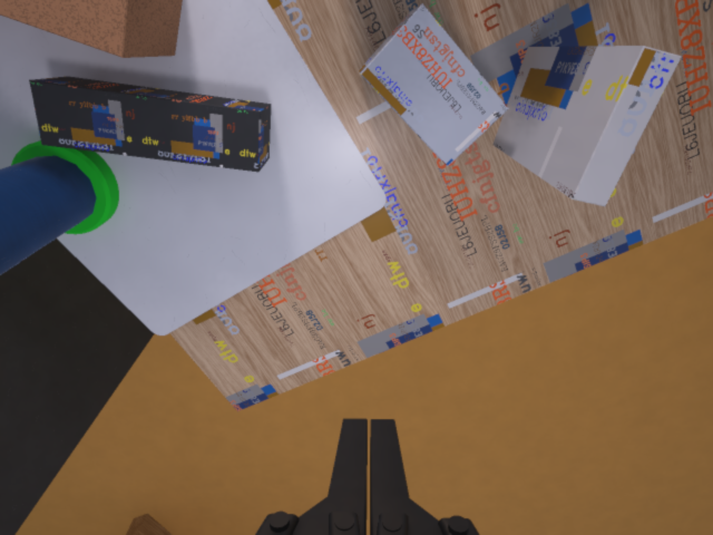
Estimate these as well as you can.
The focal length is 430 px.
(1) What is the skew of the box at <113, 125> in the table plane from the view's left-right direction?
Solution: 7 deg
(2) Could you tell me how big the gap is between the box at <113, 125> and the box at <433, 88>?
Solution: 3.3 inches
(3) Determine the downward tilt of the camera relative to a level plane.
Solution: 63 deg
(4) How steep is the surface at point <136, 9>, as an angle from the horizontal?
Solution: 90 deg
